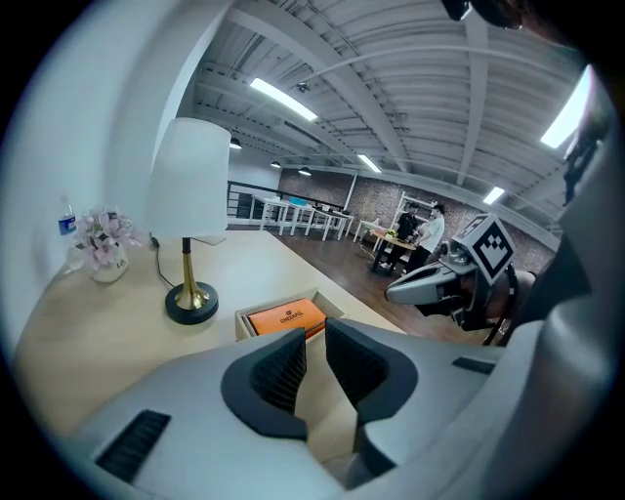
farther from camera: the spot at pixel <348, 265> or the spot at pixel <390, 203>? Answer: the spot at pixel <390, 203>
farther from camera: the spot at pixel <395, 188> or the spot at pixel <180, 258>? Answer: the spot at pixel <395, 188>
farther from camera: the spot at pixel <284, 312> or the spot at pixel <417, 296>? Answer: the spot at pixel <284, 312>
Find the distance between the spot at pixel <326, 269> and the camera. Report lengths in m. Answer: 2.47 metres
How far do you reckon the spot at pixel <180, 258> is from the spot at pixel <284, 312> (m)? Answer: 0.43 metres
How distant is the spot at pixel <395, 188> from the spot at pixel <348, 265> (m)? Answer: 3.51 metres
